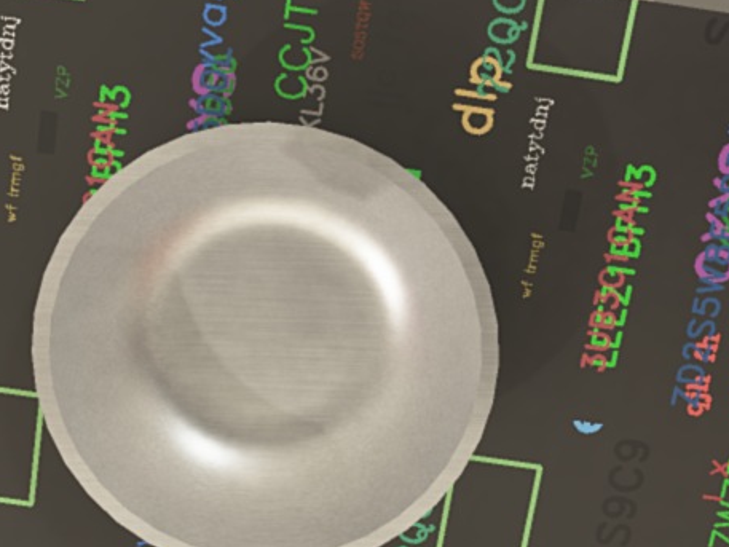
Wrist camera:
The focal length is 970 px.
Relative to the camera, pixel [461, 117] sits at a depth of 18.8 cm.
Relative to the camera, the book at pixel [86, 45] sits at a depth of 18.2 cm.
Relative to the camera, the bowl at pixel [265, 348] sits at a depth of 19.0 cm.
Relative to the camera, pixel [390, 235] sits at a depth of 18.1 cm.
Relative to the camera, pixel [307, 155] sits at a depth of 17.0 cm.
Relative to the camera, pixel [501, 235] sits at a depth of 19.3 cm.
